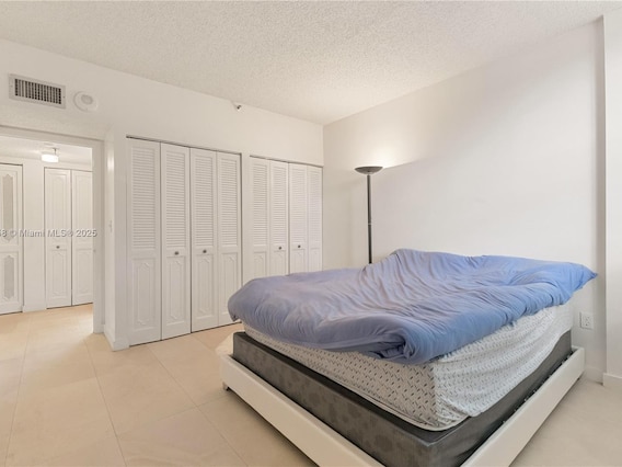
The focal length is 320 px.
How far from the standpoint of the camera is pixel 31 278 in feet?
14.2

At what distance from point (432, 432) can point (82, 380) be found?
2437 millimetres

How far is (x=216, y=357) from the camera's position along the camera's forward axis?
277 cm

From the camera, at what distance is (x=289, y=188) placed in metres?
4.16

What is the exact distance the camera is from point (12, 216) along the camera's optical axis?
14.1 ft

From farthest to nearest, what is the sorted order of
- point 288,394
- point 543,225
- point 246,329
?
point 543,225
point 246,329
point 288,394

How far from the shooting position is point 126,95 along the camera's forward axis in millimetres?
2983

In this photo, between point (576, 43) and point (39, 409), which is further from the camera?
point (576, 43)

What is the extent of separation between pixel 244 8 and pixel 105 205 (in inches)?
93.2

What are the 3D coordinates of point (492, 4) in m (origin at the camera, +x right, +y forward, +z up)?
(1.20, 2.13, 1.51)

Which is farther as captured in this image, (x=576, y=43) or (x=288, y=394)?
(x=576, y=43)

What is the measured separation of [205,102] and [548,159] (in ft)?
10.7

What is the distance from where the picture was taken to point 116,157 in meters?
2.93

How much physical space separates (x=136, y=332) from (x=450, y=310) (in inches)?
115

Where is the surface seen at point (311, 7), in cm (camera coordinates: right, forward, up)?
(0, 213, 151)

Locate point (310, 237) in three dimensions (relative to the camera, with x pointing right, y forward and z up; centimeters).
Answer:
(-1, 438, -5)

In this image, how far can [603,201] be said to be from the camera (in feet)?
7.50

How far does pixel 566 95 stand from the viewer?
2448 millimetres

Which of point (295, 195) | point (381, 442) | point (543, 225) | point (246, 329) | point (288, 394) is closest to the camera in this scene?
point (381, 442)

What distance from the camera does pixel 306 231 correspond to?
434 centimetres

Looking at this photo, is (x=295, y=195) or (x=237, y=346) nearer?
(x=237, y=346)

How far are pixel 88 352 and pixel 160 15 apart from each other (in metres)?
2.83

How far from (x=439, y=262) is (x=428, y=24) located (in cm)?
186
